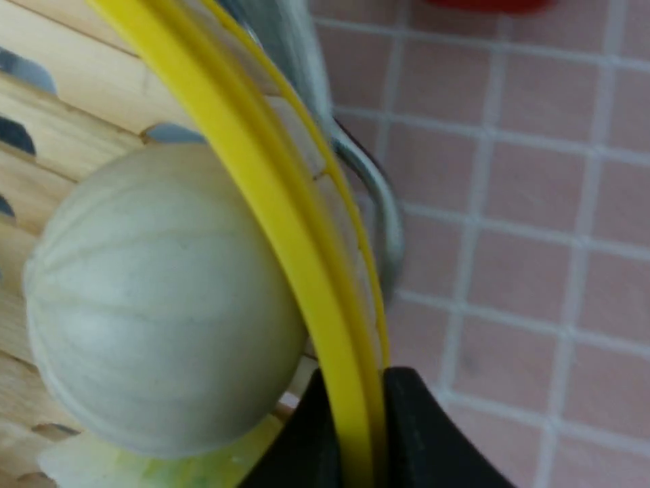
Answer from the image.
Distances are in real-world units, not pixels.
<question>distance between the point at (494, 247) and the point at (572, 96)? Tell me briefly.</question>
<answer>Around 8cm, point to point.</answer>
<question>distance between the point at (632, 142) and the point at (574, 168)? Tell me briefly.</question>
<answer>Around 3cm, point to point.</answer>
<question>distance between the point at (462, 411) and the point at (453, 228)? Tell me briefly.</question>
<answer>Around 8cm, point to point.</answer>
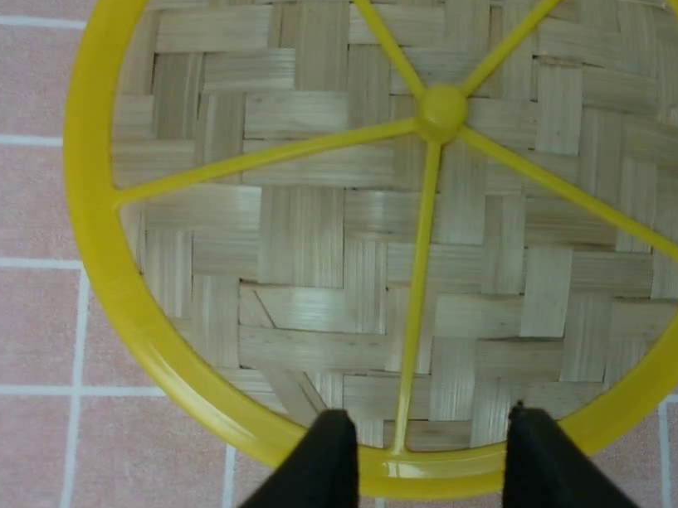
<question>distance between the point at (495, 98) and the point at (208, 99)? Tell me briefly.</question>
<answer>Around 8cm, point to point.</answer>
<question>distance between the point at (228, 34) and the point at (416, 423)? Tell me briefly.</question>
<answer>Around 12cm, point to point.</answer>
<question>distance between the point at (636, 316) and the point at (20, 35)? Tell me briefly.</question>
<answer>Around 20cm, point to point.</answer>
